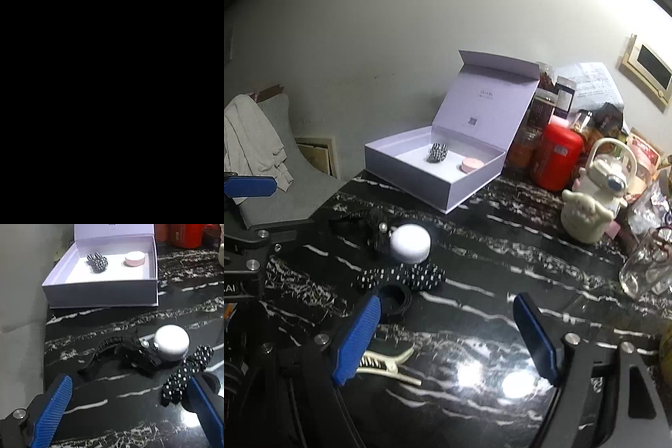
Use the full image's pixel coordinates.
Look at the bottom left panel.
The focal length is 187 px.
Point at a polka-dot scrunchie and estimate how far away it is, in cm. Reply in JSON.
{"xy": [186, 373], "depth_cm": 21.9}
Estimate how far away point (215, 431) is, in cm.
6.8
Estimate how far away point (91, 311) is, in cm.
35.1
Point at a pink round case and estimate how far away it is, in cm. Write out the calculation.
Pixel: (135, 258)
Edge pixels: (124, 259), (145, 259)
Size in the image = 145 − 124 = 21 px
Physical size ≈ 5.0 cm
Depth = focal length × physical size / size in the image = 187 × 5.0 / 21 = 44.5 cm
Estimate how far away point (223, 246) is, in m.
0.352
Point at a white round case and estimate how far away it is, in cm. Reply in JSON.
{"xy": [171, 340], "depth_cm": 24.4}
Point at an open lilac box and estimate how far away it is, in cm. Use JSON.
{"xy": [103, 288], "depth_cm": 32.6}
